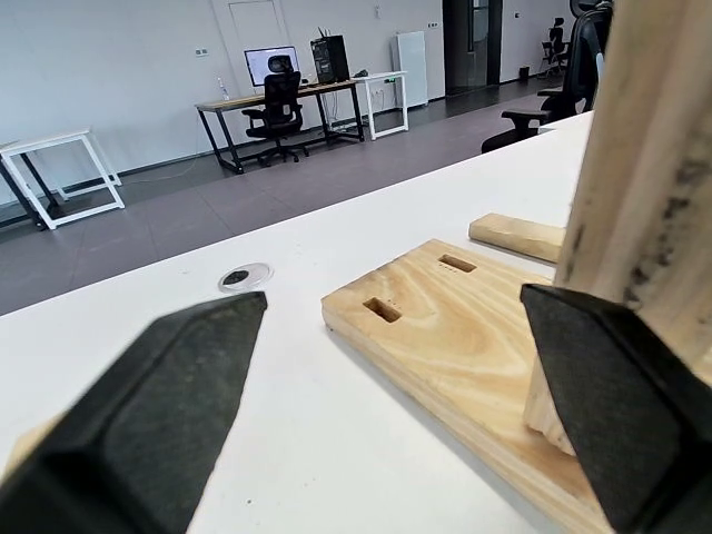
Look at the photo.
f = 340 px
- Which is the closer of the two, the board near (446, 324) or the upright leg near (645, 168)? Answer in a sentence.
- Pretty sure it's the upright leg.
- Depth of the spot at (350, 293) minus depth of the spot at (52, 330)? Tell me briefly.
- Just about -7 cm.
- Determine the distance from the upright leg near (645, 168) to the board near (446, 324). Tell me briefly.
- Around 16 cm, point to point.
